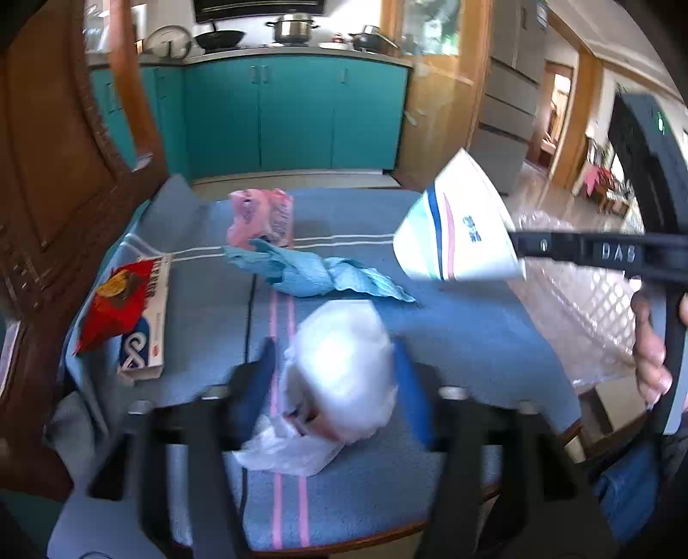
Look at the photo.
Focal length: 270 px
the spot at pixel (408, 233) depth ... 7.7 in.
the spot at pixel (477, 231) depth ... 5.8 in.
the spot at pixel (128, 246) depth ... 9.0 in.
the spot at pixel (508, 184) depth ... 64.2 in.
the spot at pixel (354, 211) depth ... 13.0 in.
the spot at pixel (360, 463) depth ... 5.0 in.
